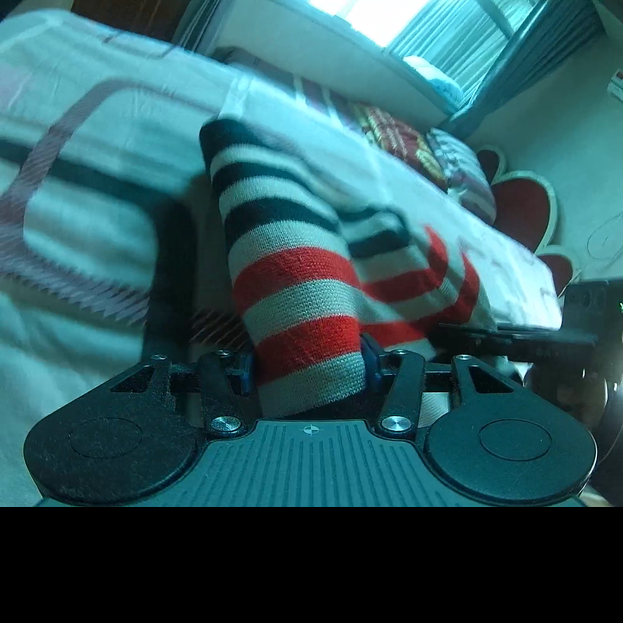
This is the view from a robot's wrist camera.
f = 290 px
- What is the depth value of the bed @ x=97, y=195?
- Somewhere near 0.15 m.
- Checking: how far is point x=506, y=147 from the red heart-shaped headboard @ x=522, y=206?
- Close to 0.59 m.
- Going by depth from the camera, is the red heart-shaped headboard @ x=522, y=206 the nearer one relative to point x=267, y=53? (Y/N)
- N
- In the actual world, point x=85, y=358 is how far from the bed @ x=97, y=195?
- ~0.11 m
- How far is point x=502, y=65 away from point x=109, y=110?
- Roughly 2.36 m.
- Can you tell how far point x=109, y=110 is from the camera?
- Depth: 0.18 m.
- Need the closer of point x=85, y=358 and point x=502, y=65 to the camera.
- Pretty sure it's point x=85, y=358.
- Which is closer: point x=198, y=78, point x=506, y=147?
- Point x=198, y=78, it seems.
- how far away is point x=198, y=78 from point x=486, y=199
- Looks like 1.83 m.
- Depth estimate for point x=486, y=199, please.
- It's about 1.58 m away.
